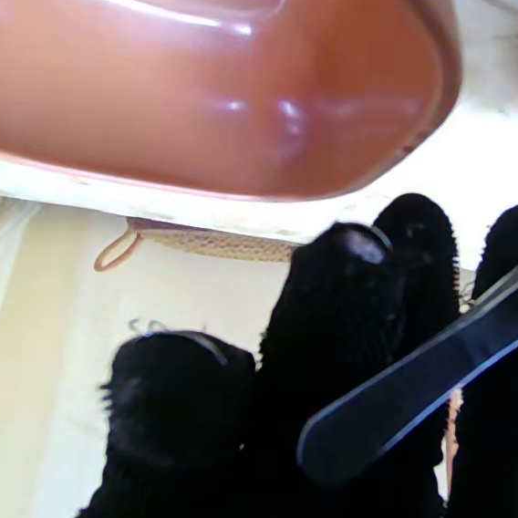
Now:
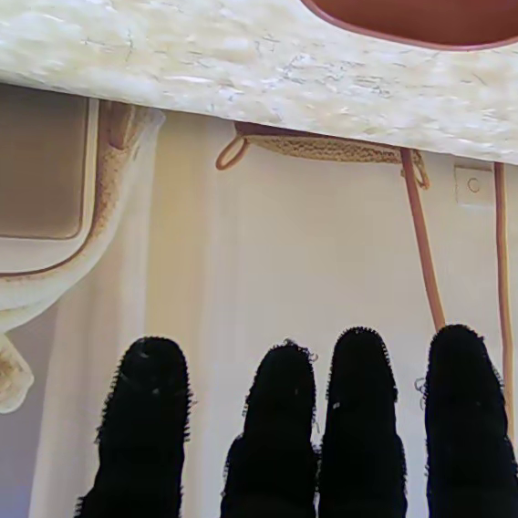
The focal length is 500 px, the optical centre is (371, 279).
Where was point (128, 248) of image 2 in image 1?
out of view
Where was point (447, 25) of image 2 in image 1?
[213, 175]
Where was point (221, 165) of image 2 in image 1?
[100, 265]
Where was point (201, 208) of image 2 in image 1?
[65, 318]
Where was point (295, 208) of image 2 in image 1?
[192, 317]
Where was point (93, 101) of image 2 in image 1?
out of view
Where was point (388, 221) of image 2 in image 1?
hidden
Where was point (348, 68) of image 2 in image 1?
hidden
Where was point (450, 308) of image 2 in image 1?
hidden
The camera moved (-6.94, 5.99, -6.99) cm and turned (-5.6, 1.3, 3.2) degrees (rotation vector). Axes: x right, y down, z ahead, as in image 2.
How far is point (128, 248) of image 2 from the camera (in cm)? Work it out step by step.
Match in image 1: out of view, so can't triangulate
Depth ≈ 35.0 cm
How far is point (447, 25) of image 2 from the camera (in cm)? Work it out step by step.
Match in image 1: (213, 175)
Lens distortion: small
With the camera's turn undone = (213, 175) rotated by (5.6, -1.3, -3.2) degrees = (189, 132)
Disparity in x = 189 - 447 = -258 px
Pixels from centre = 189 - 371 = -182 px
Depth = (focal length · move right - pixels from centre · move ahead) / disparity = (500 · (-6.94) - (-182) · (-6.99)) / (-258) = (-3470 - 1272.18) / (-258) = -4742.18 / (-258) = 18.4 cm
